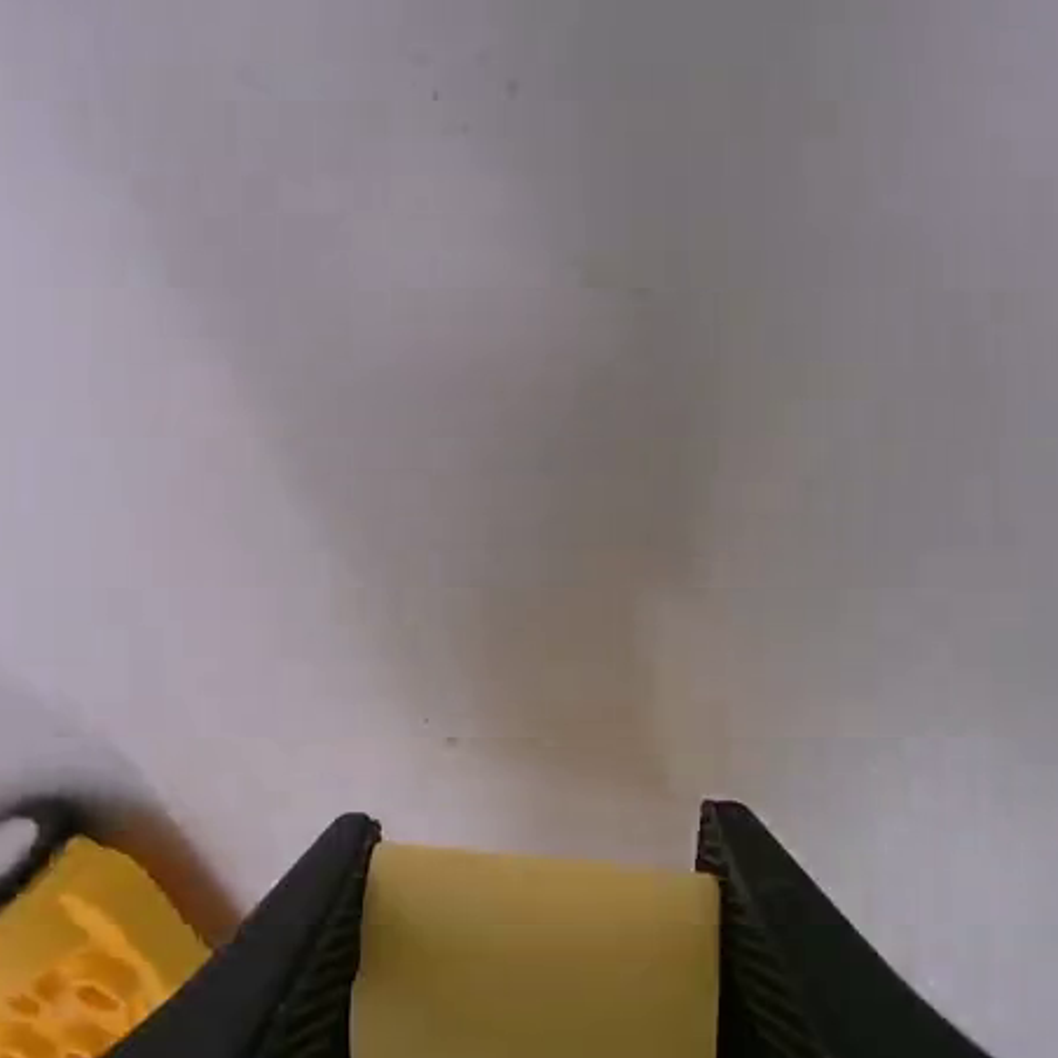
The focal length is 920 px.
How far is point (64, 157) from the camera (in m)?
0.098
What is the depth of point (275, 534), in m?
0.118
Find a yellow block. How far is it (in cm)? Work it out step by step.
Location: (537, 970)
Opposite edges: (362, 958), (718, 965)
Apparent size = √((718 - 362)² + (965 - 958)²) = 356 px
Physical size ≈ 3.1 cm
Distance = focal length × physical size / apparent size = 920 × 3.1 / 356 = 8.0 cm
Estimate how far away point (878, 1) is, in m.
0.077
